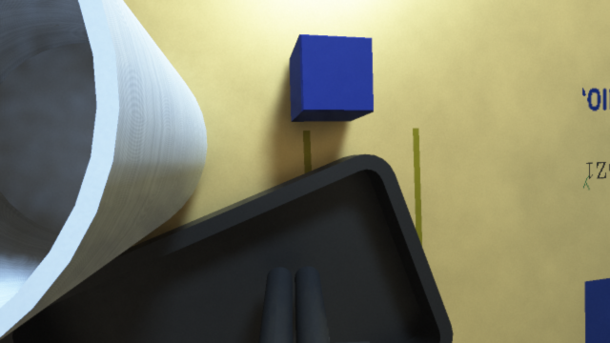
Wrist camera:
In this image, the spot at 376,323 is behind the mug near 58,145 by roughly 3cm.
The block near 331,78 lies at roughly 12cm from the camera.
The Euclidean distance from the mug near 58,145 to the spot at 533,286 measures 26cm.
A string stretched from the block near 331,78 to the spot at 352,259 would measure 9cm.
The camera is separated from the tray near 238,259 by 15cm.
